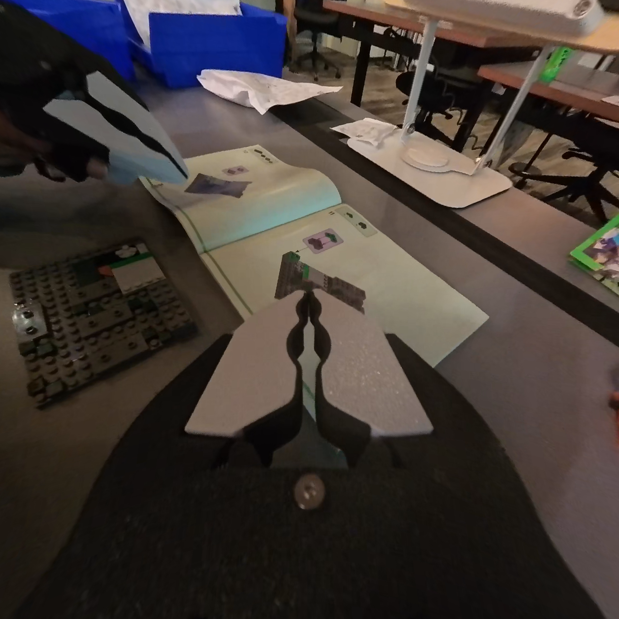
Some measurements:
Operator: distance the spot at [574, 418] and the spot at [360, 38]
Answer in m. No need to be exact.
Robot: Approximately 2.40m
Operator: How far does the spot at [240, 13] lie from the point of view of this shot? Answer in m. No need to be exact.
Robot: Approximately 0.62m
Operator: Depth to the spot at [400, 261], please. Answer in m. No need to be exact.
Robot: Approximately 0.26m
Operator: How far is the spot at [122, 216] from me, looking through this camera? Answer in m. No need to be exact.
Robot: Approximately 0.27m
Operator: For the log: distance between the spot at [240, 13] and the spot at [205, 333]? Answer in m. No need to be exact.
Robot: Approximately 0.85m
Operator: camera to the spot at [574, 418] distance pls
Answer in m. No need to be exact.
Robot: Approximately 0.18m
